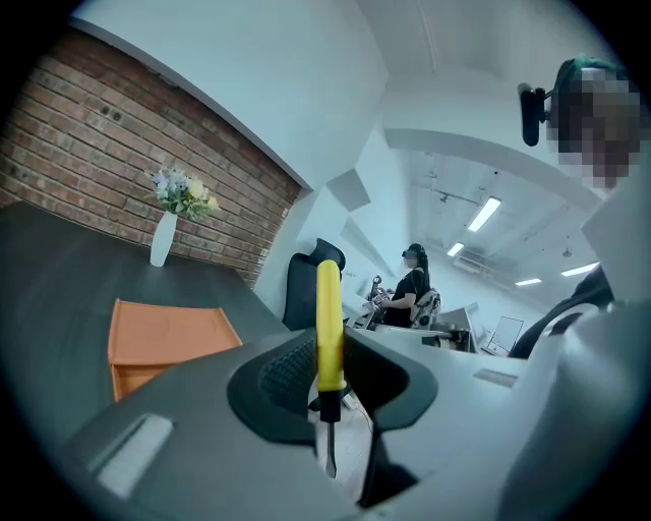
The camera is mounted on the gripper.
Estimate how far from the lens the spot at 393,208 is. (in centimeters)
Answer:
212.9 centimeters
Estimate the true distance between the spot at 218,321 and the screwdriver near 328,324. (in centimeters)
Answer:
32.4 centimeters
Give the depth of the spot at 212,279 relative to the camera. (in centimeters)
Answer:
57.7 centimeters
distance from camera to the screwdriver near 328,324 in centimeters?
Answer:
10.1 centimeters
